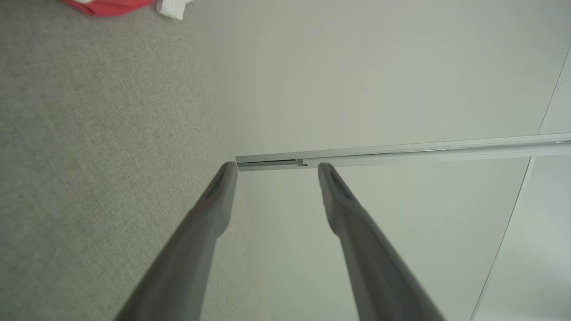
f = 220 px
Prompt: camera to the surface at 477,79 distance pls
Report lengths in millimetres.
Response: I'd say 619 mm.

Prompt: Guess how far the surface at 173,44 is from the lens. Report lengths in millimetres.
Response: Close to 239 mm.

Prompt: Along the camera's viewing axis, how much farther is the surface at 244,294 than the surface at 55,201? Report lengths in millimetres.
Response: 289 mm behind.

Prompt: how far apart the surface at 320,153 and the surface at 477,79
Report lengths in millimetres.
Response: Estimated: 514 mm.

